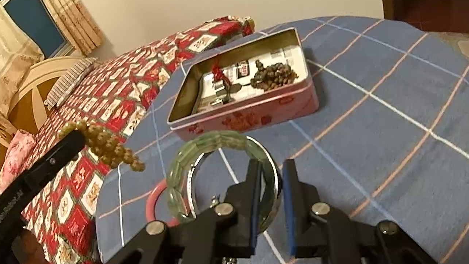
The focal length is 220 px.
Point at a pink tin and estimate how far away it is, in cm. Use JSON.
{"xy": [253, 108], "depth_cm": 25.8}
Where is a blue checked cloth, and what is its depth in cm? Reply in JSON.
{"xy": [408, 140], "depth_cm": 18.7}
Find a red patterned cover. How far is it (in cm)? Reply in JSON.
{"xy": [123, 97], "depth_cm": 52.9}
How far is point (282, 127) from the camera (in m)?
0.266
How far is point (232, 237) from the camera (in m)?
0.067
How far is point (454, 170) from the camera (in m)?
0.140
